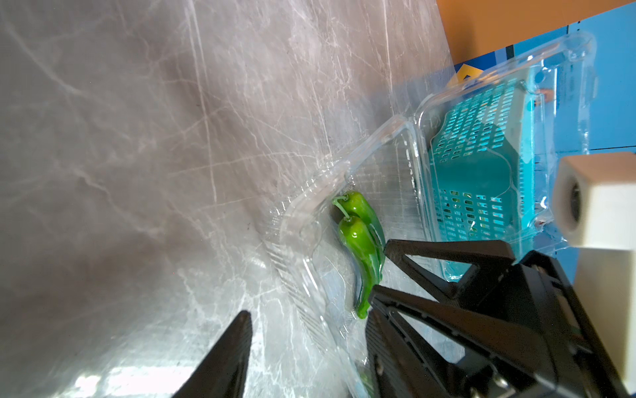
The separation between the fingertips and the teal basket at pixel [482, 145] measures 270 mm.
